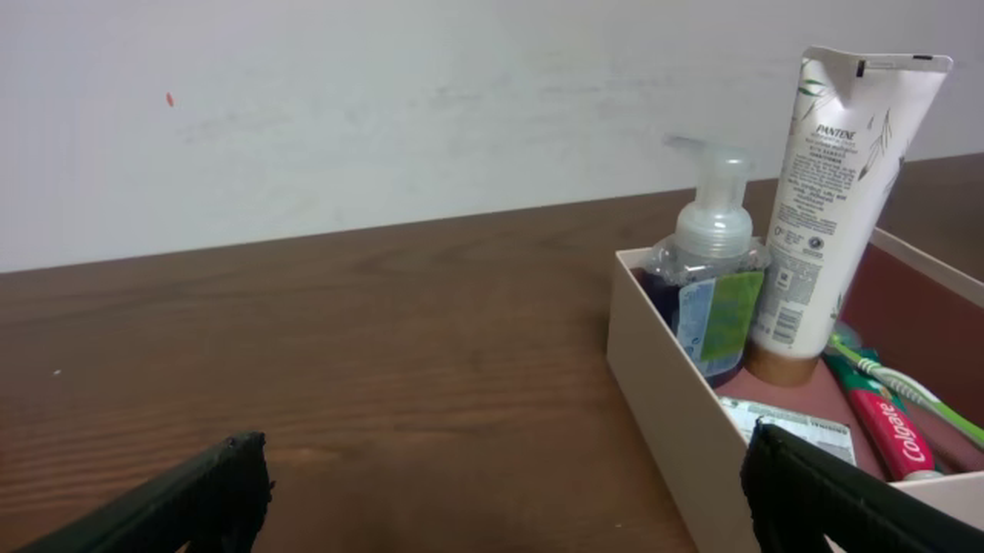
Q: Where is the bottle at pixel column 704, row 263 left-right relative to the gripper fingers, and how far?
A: right 12.2 centimetres
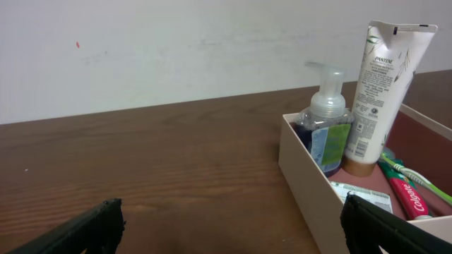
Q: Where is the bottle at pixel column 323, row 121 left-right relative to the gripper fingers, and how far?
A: right 12.2 centimetres
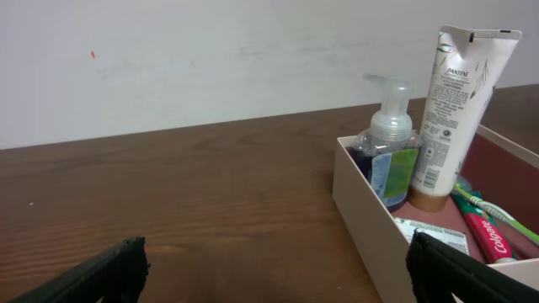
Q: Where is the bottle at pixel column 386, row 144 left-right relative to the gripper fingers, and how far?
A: right 12.2 centimetres
